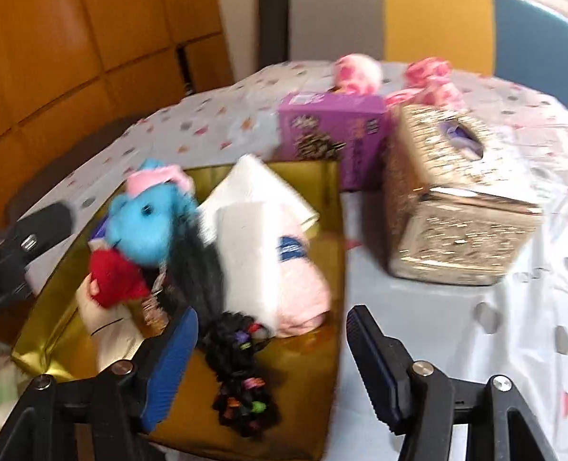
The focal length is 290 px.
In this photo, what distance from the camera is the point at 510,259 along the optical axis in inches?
8.63

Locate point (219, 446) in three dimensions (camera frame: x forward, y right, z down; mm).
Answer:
(165, -45, 156)

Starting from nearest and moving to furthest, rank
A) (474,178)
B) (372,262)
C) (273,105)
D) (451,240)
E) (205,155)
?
(474,178) → (451,240) → (372,262) → (205,155) → (273,105)

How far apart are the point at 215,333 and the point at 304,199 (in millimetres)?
189

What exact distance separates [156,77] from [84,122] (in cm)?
39.2

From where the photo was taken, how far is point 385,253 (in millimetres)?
290

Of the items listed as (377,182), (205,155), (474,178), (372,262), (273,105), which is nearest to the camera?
(474,178)

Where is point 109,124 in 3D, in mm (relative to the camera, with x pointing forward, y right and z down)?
(891, -646, -397)

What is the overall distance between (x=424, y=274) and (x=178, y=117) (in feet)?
2.297

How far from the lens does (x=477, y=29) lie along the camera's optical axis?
0.628 m

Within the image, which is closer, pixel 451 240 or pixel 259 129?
pixel 451 240

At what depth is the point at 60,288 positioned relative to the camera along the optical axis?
0.762 feet

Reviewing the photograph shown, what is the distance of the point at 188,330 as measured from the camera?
0.106 metres

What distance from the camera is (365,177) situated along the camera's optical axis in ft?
1.107

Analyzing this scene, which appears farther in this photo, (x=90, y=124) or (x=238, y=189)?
(x=90, y=124)

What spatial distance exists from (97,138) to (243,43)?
0.998 metres

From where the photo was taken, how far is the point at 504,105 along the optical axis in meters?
0.544

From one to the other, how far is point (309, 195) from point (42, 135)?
0.911 m

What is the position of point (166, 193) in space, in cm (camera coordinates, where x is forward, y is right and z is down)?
(19.5, -8.3, -2.7)

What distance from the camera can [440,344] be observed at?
20.8 centimetres

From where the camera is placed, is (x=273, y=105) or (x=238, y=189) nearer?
(x=238, y=189)

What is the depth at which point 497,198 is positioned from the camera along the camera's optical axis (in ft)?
0.617
